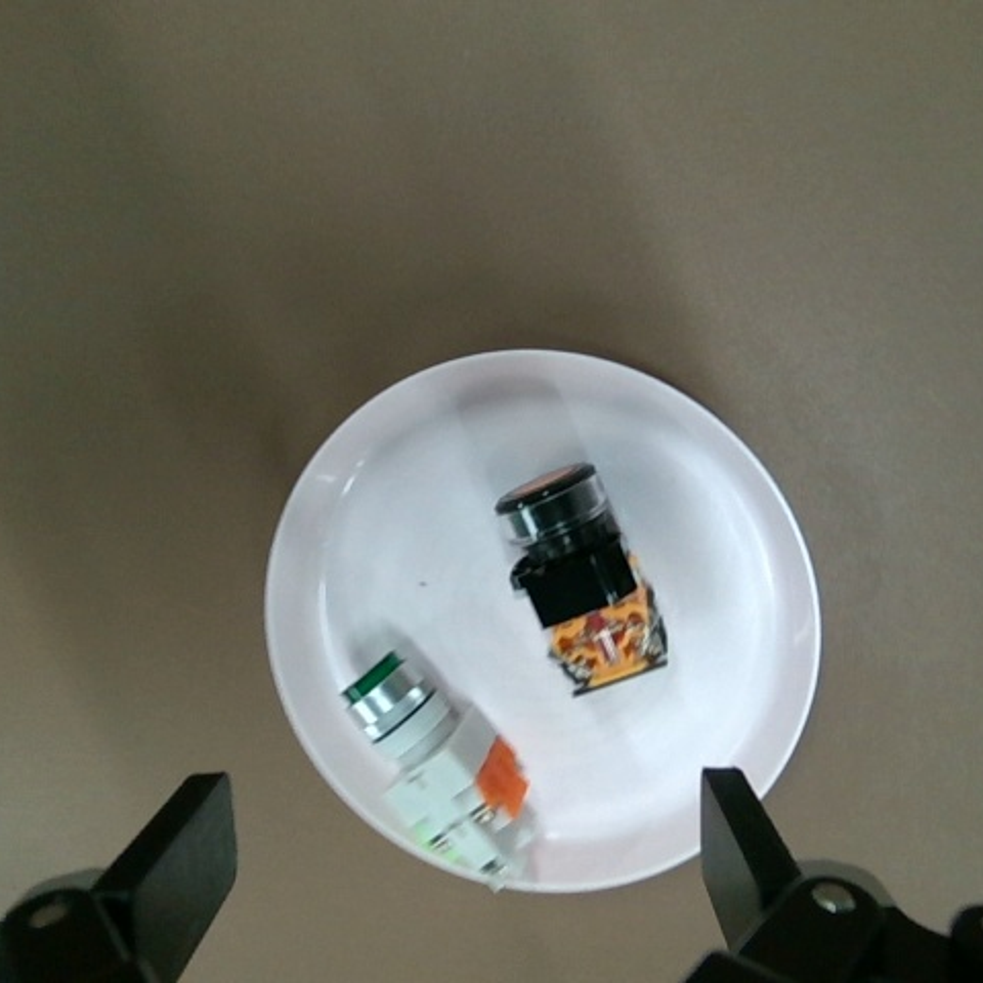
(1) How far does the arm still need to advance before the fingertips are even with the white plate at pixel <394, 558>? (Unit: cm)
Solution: 12.1 cm.
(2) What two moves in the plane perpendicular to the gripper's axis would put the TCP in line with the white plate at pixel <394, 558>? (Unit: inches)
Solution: Left 1.3 in, up 0.9 in.
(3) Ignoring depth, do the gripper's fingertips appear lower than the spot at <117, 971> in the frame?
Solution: No.
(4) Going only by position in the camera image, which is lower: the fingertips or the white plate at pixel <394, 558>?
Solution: The fingertips.
